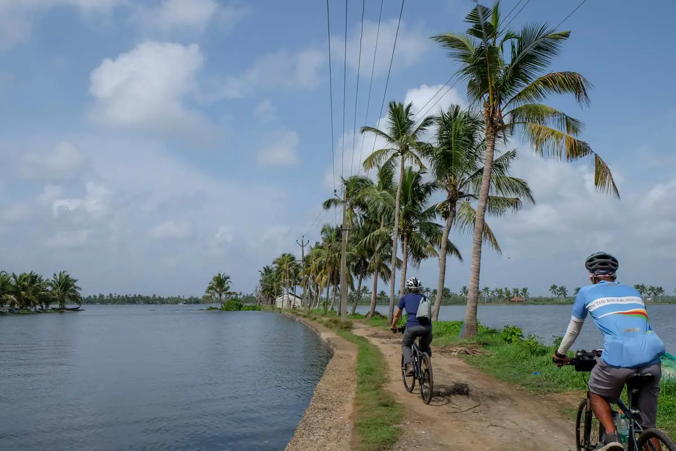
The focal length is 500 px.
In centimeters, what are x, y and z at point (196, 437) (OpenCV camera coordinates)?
(-254, 381, 901)

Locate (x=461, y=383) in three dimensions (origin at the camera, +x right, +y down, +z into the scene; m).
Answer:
(2.35, 3.01, 9.57)

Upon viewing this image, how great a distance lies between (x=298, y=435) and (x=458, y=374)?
531cm

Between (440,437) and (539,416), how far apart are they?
1889 mm

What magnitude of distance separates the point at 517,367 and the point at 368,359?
413cm

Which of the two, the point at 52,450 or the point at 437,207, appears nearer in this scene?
the point at 52,450

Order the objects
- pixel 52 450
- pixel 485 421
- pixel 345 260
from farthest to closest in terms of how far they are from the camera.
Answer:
pixel 345 260 → pixel 52 450 → pixel 485 421

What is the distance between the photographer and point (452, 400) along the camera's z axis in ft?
27.4

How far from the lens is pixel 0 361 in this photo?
20.4 meters

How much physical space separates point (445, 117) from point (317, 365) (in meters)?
11.0

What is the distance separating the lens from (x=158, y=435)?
9.27m

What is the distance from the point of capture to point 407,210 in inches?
1137

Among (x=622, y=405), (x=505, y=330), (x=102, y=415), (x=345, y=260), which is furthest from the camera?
(x=345, y=260)

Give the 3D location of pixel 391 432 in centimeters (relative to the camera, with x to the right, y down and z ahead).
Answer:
(69, 266, 645)

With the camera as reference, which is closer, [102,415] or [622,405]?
[622,405]

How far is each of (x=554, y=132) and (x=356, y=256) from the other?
30.5 m

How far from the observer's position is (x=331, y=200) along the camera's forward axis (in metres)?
40.8

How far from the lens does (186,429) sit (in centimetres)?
960

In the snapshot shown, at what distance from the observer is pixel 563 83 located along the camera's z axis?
14.3m

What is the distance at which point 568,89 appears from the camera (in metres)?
14.3

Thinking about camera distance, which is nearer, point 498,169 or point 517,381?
point 517,381

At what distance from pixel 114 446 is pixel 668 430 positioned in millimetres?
8480

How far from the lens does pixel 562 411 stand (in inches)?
297
